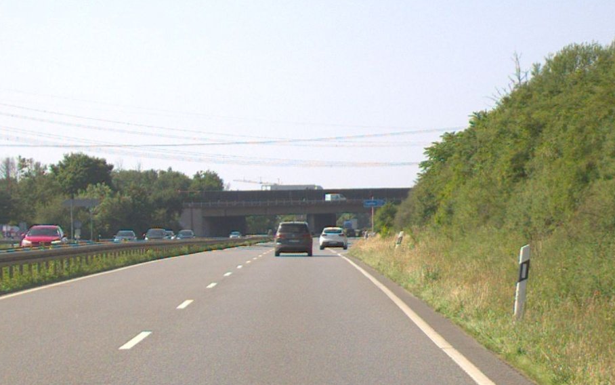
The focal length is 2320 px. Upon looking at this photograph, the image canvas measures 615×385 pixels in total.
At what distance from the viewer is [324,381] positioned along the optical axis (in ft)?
68.5

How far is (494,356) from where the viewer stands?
2462 centimetres

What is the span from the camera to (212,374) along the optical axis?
21804 millimetres

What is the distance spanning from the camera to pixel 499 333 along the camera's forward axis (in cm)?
2818

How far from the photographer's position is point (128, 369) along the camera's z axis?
2259 centimetres

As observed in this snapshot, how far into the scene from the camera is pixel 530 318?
29.7 metres

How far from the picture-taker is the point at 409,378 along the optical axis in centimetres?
2138

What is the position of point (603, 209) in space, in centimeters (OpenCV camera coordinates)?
(672, 38, 5270)

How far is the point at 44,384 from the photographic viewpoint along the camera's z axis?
20.7 metres

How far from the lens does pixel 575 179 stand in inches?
2320
